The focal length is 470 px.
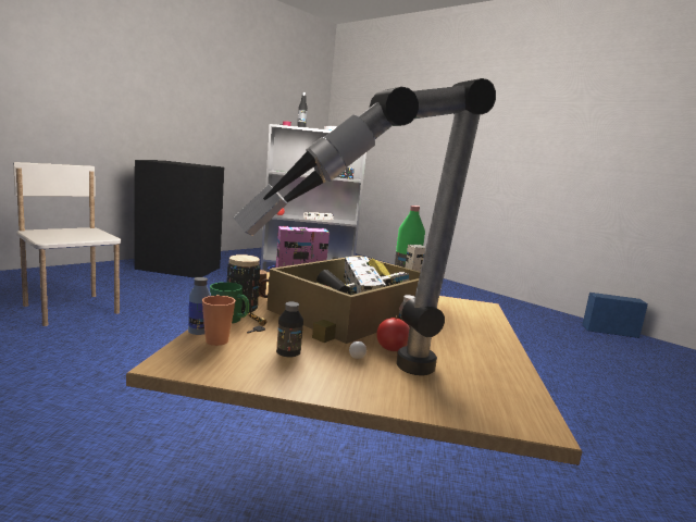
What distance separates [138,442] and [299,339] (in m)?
1.015

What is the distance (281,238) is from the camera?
1.485 metres

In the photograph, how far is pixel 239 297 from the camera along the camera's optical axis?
3.881ft

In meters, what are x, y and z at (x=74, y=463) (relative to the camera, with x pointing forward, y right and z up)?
(1.527, -0.896, -0.665)

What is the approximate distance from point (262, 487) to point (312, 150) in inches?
46.18

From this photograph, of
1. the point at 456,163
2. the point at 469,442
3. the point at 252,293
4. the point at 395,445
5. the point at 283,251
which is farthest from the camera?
the point at 395,445

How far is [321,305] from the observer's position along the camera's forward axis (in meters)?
1.184

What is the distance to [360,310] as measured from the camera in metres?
1.158

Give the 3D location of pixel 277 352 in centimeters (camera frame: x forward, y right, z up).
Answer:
(104.5, -15.7, -20.6)

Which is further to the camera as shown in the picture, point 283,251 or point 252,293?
point 283,251

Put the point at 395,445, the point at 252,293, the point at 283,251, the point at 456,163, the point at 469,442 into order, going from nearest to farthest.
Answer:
the point at 469,442 → the point at 456,163 → the point at 252,293 → the point at 283,251 → the point at 395,445

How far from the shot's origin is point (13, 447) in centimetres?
157.4

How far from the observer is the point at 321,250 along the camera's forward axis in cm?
153.0

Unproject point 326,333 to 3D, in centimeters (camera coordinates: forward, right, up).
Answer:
(113.3, -5.2, -17.6)

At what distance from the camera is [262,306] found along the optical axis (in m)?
1.352

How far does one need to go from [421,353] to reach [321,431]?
0.993 meters

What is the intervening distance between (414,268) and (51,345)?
1.944 meters

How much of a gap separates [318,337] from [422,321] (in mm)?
288

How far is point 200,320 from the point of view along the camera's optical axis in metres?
1.097

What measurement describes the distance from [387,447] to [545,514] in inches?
22.47

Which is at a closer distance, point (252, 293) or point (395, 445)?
point (252, 293)

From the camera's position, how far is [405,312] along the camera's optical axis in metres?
1.031
